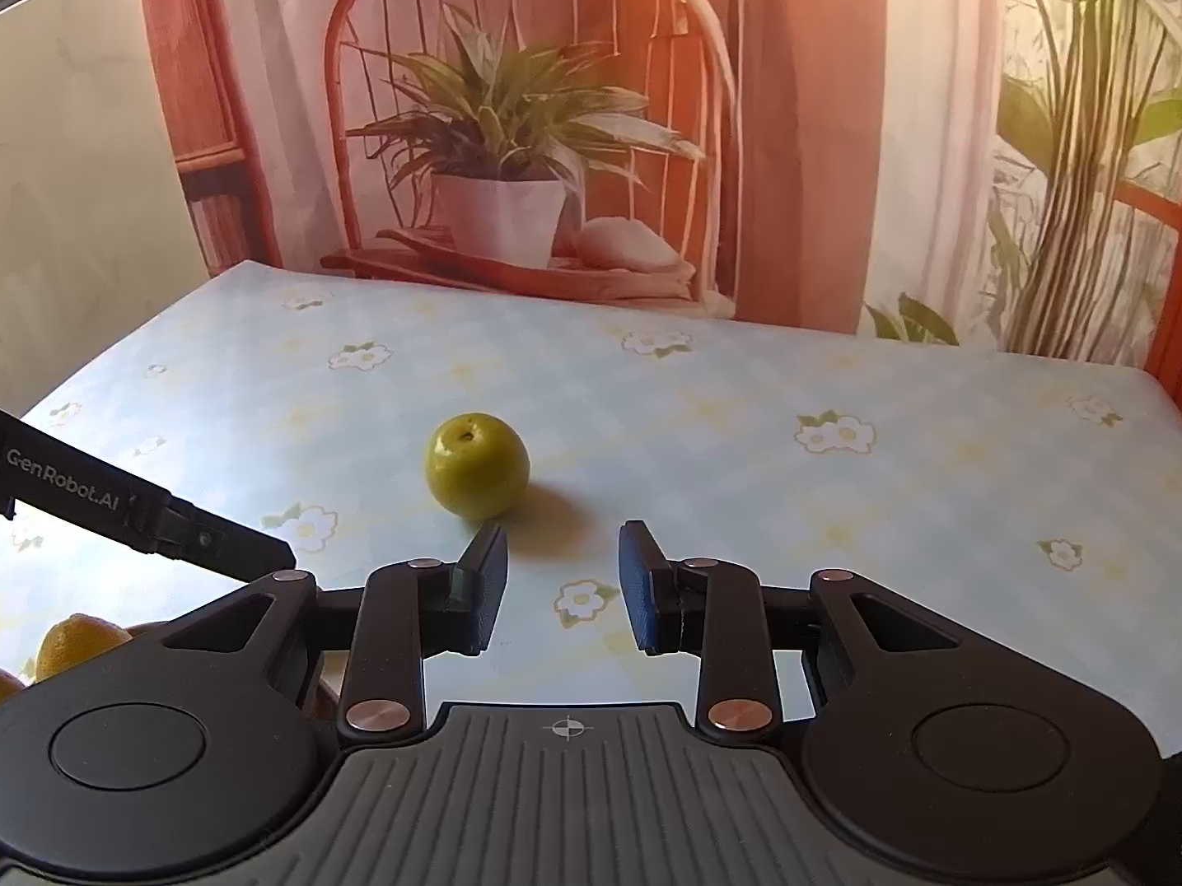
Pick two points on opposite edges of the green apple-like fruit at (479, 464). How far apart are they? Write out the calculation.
Actual size ≈ 4.6 cm
Opposite edges: (427, 484), (525, 448)
Size in the image = √((525 - 427)² + (484 - 448)²) = 104 px
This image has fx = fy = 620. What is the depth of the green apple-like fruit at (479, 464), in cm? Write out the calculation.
Depth = focal length · actual size / size in the image = 620 · 4.6 / 104 = 27.4 cm
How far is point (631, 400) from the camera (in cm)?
34.6
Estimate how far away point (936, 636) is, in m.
0.066
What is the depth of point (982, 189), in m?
0.368
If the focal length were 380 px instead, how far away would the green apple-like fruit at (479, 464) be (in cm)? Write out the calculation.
Depth = focal length · actual size / size in the image = 380 · 4.6 / 104 = 16.8 cm
